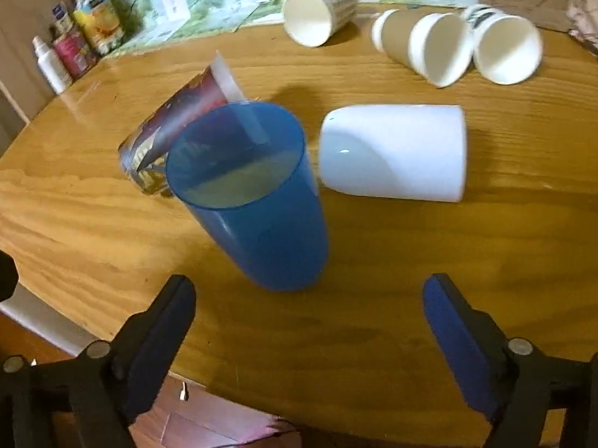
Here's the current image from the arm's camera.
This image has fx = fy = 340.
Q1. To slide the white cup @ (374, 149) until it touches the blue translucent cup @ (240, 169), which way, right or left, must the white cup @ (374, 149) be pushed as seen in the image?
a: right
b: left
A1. b: left

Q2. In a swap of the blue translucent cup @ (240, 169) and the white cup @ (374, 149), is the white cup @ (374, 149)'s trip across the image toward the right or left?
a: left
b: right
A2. a: left

